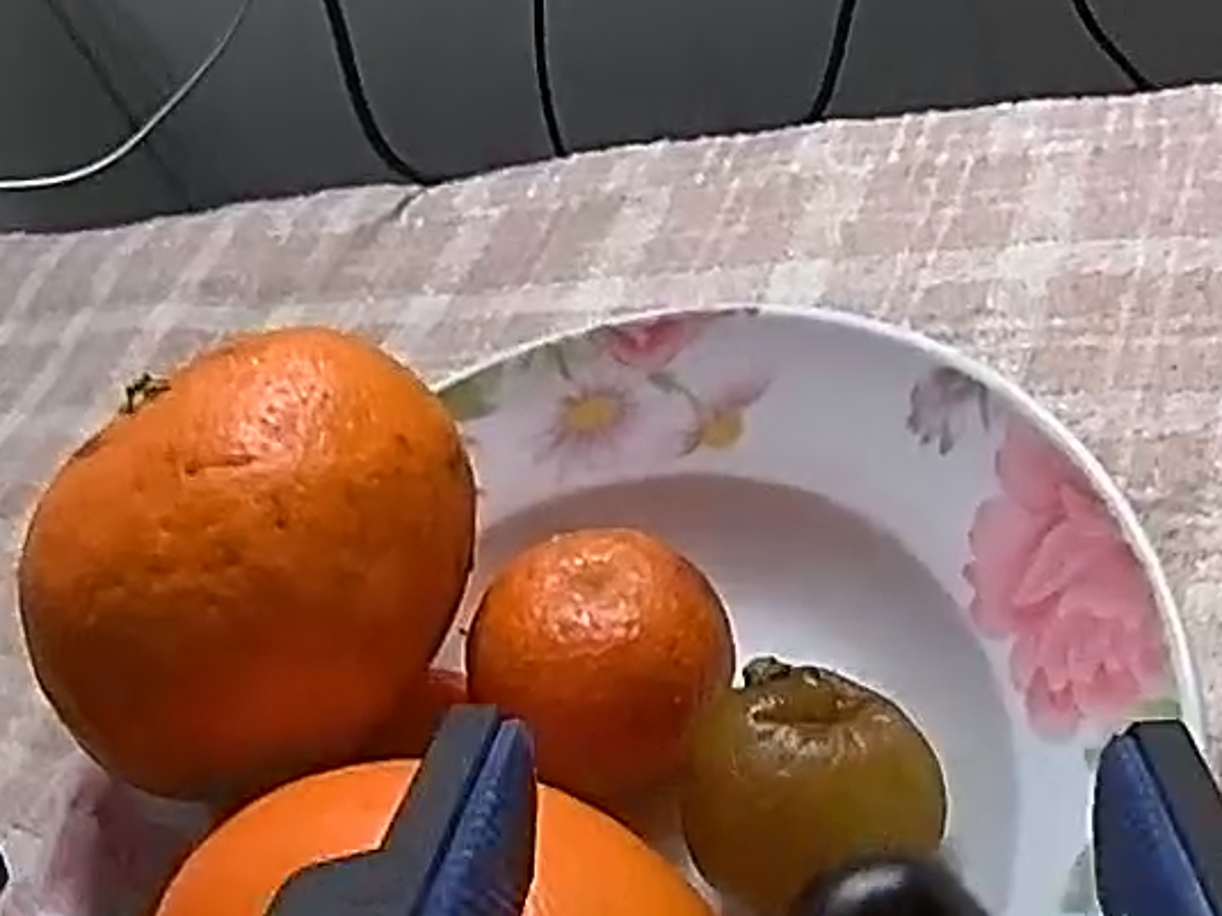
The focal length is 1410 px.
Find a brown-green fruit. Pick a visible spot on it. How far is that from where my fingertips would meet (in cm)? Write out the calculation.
Where the fingertips would meet: pixel (815, 780), depth ≈ 12.9 cm
Brown-green fruit: pixel (812, 768), depth ≈ 16.8 cm
Forward = object depth - fingertip depth = 16.8 - 12.9 = 3.9 cm
Right of the fingertips ≈ 0.0 cm
Down from the fingertips ≈ 0.9 cm
Straight-line distance = √(forward² + right² + down²) = √(3.9² + 0.0² + 0.9²) = 4.0 cm
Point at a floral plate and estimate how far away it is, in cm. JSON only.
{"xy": [887, 510], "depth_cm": 20.7}
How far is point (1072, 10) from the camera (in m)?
0.432
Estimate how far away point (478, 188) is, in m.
0.363
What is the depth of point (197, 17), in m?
0.570
